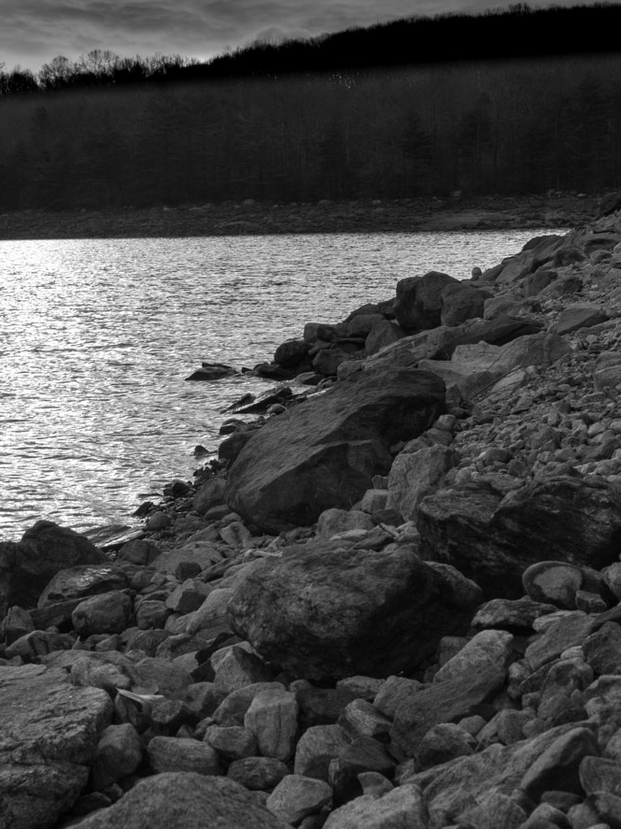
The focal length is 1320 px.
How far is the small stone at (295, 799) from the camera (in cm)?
507.8
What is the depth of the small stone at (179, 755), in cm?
560.2
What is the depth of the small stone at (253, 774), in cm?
543.4
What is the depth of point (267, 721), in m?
5.703
